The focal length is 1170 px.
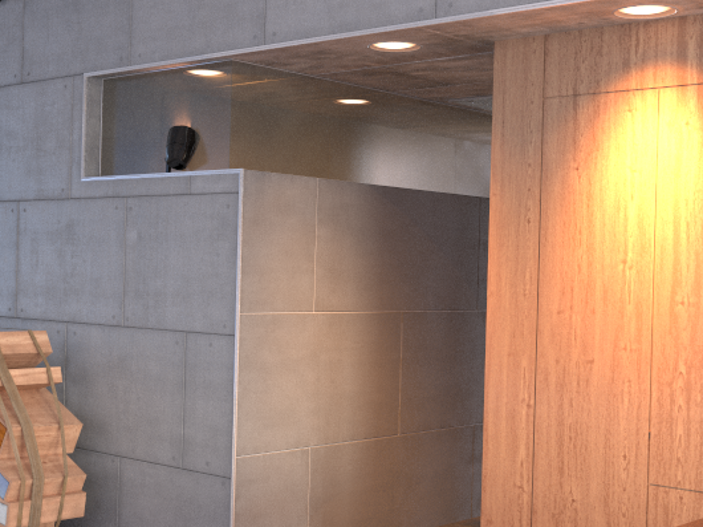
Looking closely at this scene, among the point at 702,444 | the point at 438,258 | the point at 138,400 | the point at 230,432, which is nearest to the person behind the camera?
the point at 702,444

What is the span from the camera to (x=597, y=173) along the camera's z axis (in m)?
5.01

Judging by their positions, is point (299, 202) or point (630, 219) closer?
point (630, 219)

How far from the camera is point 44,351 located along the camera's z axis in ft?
20.2

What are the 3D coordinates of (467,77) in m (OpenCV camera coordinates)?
(0.62, -0.99, 6.35)

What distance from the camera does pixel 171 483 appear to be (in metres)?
5.96

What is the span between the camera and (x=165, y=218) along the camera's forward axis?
19.8ft

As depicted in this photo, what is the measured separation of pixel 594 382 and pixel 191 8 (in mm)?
2739

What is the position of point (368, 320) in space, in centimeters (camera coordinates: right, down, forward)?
(9, 31, 646)

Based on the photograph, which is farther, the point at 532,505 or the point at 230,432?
the point at 230,432

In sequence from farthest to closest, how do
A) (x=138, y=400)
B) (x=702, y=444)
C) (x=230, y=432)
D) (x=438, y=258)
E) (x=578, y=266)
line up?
1. (x=438, y=258)
2. (x=138, y=400)
3. (x=230, y=432)
4. (x=578, y=266)
5. (x=702, y=444)

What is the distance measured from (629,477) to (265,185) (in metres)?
2.22

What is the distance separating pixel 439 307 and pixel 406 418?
0.70 meters

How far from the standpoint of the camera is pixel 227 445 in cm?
570

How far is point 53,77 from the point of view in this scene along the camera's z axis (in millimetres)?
6693

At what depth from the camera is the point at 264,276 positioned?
19.1 ft

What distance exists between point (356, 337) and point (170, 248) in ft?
3.71

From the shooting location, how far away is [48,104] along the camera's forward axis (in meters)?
6.72

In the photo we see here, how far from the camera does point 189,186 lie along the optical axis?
19.5ft

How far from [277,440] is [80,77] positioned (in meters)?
2.33

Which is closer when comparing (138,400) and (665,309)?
(665,309)

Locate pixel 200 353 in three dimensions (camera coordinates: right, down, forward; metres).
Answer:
(-0.75, 0.45, 5.84)

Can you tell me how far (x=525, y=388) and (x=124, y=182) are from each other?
2457 mm
